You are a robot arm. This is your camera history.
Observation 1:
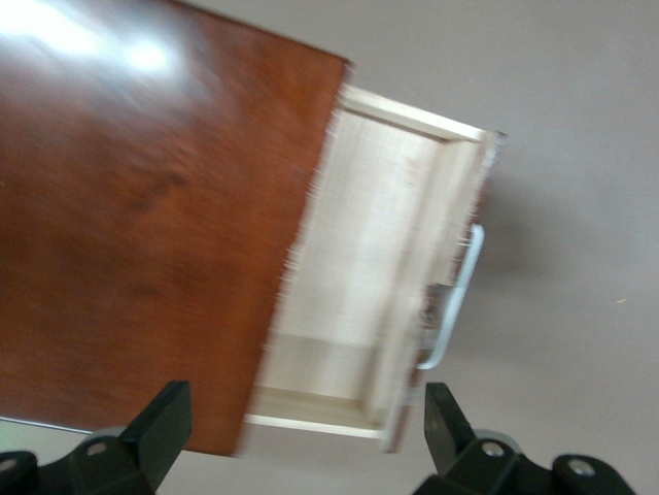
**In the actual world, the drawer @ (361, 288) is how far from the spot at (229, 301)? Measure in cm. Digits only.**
17

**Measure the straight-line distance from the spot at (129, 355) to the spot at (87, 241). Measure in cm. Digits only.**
9

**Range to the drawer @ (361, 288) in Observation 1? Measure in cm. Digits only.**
44

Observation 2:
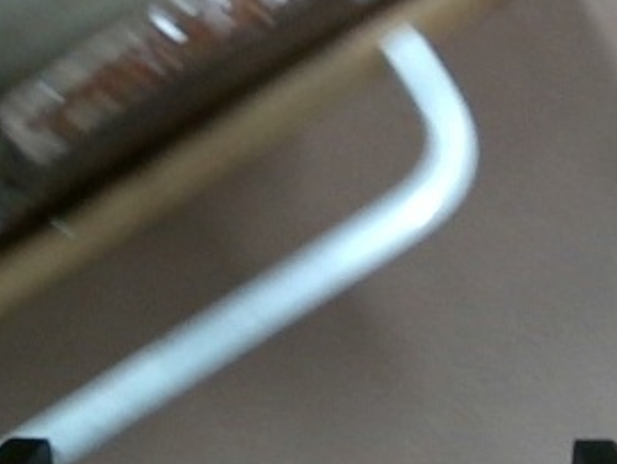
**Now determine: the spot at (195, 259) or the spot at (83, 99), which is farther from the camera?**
spot at (195, 259)

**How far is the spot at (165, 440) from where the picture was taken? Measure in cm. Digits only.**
31

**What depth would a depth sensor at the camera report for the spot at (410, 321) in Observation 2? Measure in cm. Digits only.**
30

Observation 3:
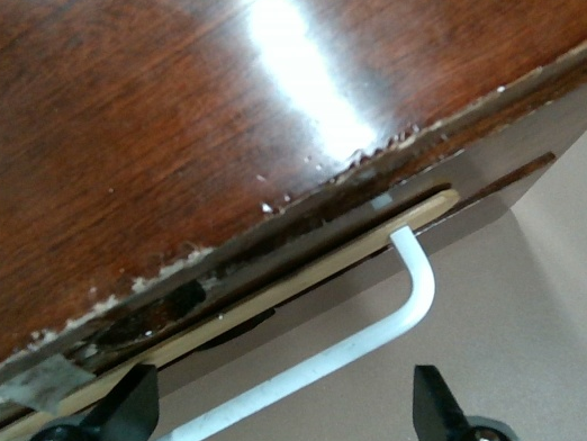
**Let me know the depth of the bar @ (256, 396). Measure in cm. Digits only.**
14

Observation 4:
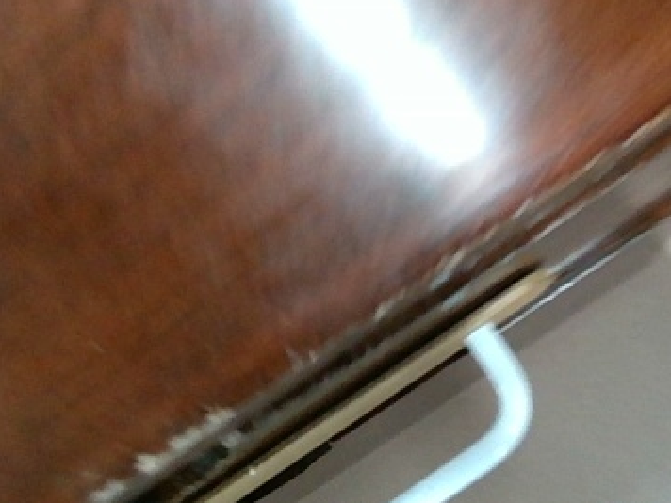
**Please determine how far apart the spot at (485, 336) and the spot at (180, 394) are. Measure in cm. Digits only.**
8

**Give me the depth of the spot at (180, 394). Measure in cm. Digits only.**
14

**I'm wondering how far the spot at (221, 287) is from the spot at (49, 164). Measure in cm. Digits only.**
5

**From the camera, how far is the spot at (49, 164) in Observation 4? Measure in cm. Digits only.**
16

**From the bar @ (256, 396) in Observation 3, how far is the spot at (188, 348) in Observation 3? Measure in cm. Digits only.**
3

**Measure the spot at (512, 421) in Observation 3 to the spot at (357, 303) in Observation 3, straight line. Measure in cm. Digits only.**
12

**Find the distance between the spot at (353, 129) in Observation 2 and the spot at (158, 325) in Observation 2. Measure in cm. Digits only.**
9

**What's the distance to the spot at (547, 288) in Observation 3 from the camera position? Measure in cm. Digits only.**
27

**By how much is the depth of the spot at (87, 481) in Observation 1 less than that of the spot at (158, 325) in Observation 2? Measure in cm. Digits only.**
21

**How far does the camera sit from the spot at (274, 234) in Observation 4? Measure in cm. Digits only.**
14

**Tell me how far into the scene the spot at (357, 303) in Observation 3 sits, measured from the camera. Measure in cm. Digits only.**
30

